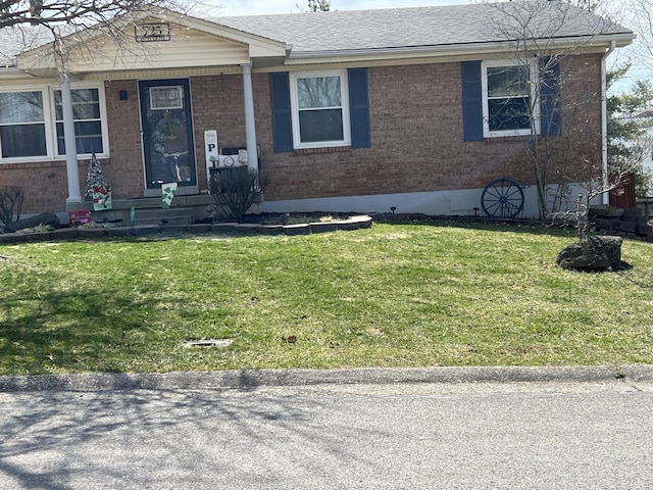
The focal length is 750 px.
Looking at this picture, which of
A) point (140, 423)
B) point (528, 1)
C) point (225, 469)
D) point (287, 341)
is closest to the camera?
point (225, 469)

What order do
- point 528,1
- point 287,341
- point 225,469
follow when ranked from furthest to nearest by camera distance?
1. point 528,1
2. point 287,341
3. point 225,469

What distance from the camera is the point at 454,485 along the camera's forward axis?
4.24 m

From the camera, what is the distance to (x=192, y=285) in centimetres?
893

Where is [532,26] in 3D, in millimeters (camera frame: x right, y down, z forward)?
(4325, -4604, 15844)

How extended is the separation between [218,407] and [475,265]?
522 centimetres

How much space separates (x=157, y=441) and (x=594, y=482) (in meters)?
2.72

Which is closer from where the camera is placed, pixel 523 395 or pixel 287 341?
pixel 523 395

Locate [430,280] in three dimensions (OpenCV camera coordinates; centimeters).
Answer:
(126, 43, 919)

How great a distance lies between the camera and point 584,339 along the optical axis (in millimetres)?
7168

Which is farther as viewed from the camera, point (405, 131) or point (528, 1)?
point (528, 1)

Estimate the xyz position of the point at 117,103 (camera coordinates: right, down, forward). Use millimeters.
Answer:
(-4266, -2889, 15398)

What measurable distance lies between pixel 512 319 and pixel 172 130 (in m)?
9.87

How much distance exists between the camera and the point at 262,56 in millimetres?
13766

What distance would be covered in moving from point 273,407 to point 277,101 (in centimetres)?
1055

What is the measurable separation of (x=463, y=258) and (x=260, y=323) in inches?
149

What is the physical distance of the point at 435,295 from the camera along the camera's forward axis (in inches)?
337

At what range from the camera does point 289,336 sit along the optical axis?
7250mm

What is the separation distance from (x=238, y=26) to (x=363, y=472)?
1443 centimetres

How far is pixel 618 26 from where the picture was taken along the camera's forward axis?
49.6ft

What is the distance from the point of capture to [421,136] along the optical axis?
51.1 feet

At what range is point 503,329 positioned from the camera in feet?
24.4

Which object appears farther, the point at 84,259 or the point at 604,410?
the point at 84,259
